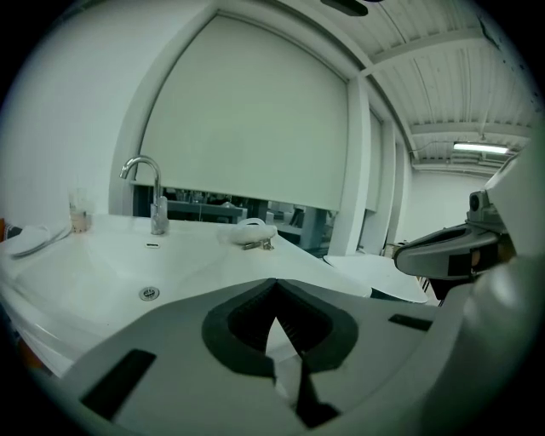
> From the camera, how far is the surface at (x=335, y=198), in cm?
113.0 cm
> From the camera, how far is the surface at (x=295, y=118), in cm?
78.3 cm
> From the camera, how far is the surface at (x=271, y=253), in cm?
44.4 cm
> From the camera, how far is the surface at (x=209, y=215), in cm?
117.6 cm
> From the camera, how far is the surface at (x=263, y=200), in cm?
84.1 cm
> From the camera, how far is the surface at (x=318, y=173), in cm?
96.7 cm
